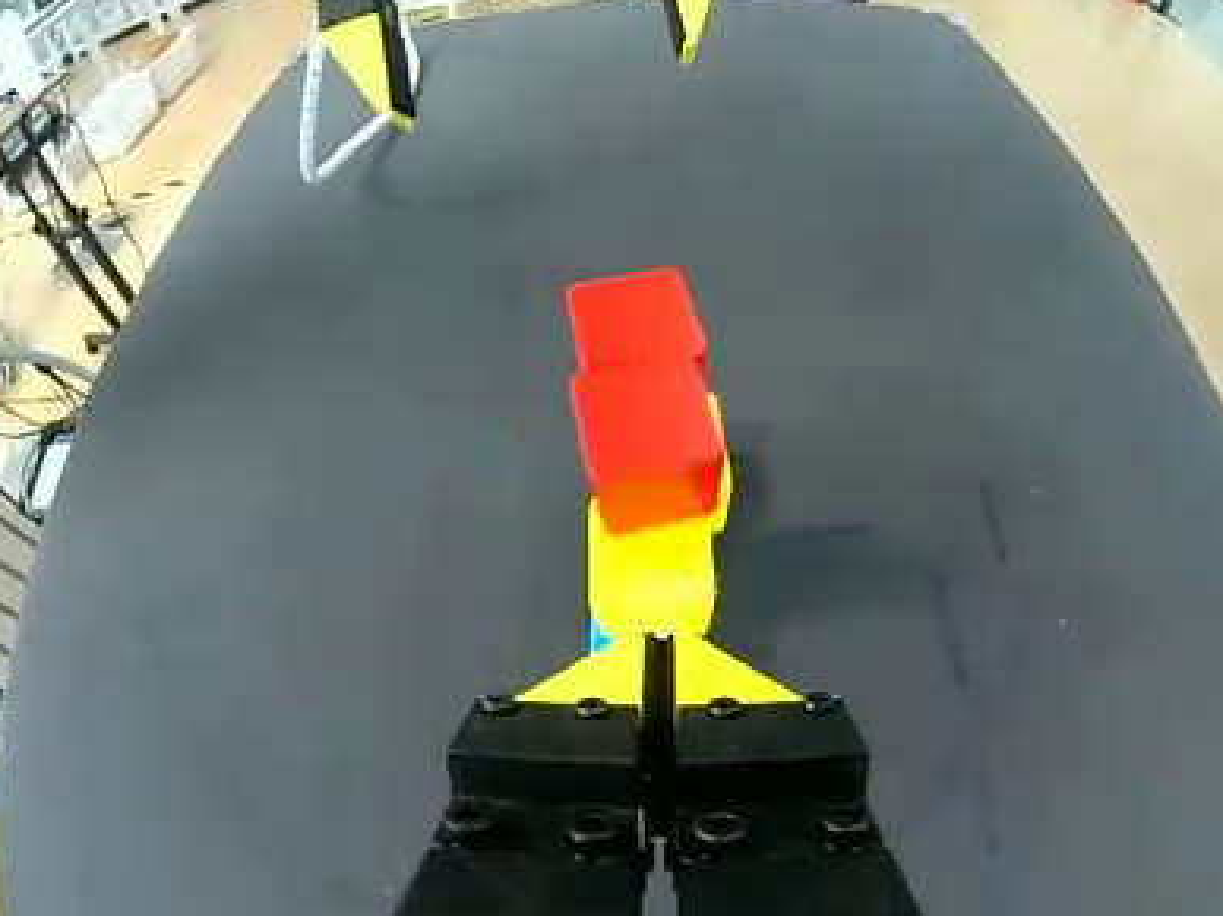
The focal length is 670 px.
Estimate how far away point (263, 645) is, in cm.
22.3
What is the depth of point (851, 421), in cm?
28.9
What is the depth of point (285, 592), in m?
0.238
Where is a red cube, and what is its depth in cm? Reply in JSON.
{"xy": [652, 450], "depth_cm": 14.5}
